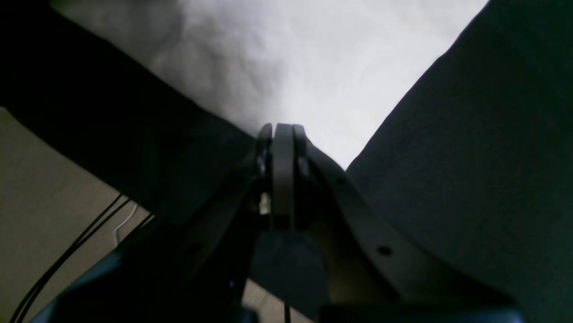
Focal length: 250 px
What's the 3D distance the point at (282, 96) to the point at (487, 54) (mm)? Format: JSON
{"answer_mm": 159}
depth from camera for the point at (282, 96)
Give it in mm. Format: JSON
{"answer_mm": 177}
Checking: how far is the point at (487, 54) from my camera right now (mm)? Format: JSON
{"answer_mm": 184}
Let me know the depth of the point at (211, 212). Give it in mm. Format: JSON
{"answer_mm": 69}
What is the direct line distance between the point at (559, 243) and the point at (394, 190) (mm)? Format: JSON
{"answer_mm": 171}
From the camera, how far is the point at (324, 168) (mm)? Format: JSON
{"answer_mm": 87}
